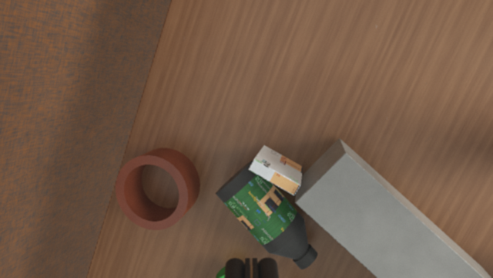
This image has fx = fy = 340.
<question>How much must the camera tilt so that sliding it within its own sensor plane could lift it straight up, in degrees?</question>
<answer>75 deg</answer>
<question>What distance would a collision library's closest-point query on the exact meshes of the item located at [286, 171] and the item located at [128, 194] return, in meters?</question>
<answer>0.09 meters</answer>
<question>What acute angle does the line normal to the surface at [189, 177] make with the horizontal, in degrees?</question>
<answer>0 deg</answer>
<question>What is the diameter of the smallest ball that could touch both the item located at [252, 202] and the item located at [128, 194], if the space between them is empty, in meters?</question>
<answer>0.03 meters</answer>
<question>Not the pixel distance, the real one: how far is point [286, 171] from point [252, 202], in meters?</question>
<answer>0.06 meters</answer>
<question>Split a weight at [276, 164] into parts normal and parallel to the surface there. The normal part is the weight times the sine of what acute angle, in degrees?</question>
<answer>0 deg</answer>
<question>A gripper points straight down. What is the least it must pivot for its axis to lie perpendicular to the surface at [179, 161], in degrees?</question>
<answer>90 deg</answer>
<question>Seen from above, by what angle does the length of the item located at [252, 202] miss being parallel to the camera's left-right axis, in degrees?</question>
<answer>47 deg</answer>
